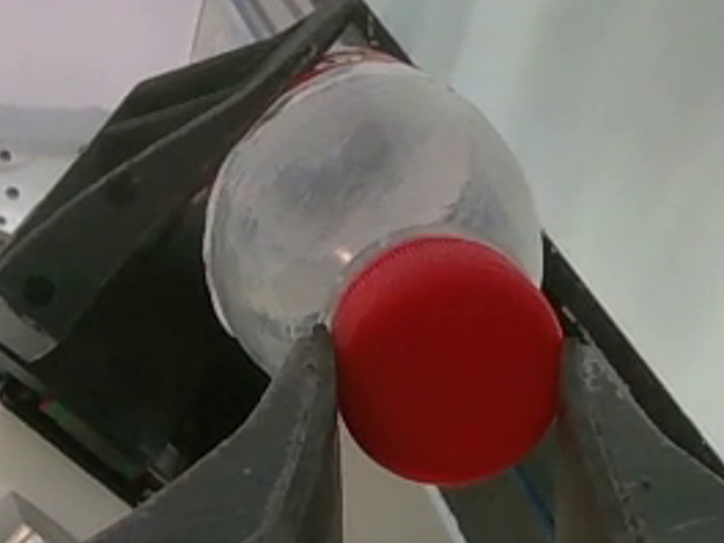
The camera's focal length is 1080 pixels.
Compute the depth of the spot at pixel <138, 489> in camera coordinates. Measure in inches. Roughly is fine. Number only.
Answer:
11
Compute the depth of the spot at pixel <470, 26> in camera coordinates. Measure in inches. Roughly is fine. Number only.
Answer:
20
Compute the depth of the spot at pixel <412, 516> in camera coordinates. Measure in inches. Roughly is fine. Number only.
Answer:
23
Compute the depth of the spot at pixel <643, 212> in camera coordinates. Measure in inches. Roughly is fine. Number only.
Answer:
16
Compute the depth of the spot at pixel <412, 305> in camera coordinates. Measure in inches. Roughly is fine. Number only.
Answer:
6
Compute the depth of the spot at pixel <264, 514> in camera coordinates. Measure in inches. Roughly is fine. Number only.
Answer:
3
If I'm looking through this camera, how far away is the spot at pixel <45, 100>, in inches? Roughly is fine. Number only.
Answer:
34
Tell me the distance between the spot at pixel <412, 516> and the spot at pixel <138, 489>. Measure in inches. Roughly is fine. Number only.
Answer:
12
